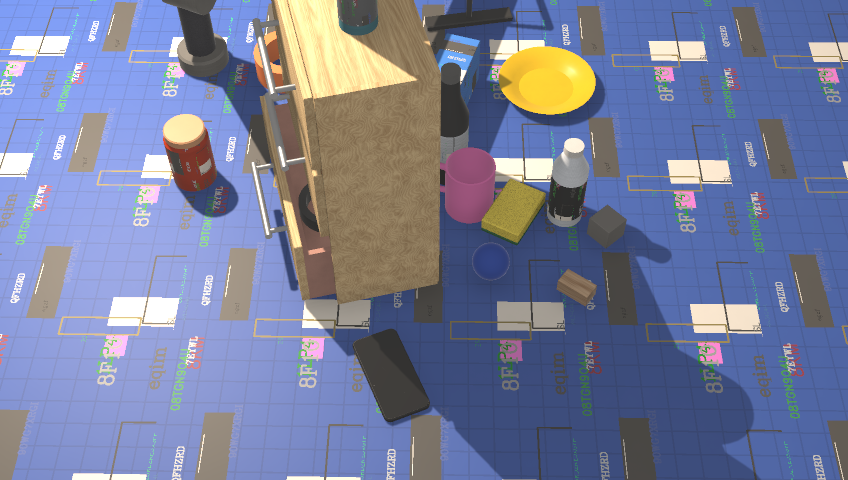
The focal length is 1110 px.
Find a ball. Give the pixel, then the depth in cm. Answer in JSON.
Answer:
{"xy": [490, 261], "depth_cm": 165.3}

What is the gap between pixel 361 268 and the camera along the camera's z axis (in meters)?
1.613

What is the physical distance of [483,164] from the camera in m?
1.754

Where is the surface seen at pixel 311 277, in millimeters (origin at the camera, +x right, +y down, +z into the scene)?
(-165, 55, 1625)

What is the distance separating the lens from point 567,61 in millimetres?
1969

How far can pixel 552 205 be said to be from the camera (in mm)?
1735

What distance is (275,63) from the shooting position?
1990 millimetres

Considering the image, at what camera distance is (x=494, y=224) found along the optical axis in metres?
1.728

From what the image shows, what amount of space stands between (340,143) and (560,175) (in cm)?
41.7

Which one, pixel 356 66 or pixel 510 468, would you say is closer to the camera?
pixel 356 66

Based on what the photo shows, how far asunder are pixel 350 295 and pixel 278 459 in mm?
276

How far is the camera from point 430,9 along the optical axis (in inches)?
81.81

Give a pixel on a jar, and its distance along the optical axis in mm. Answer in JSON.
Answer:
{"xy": [189, 152], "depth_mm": 1727}

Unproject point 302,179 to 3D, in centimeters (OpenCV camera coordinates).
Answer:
(-19.8, -9.9, 180.6)

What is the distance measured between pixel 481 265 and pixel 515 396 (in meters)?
0.208

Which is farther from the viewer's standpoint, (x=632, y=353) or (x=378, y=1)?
(x=632, y=353)

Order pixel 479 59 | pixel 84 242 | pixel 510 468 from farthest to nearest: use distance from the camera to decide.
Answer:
pixel 479 59, pixel 84 242, pixel 510 468

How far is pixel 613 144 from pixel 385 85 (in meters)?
0.644

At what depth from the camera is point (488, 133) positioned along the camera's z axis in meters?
1.883
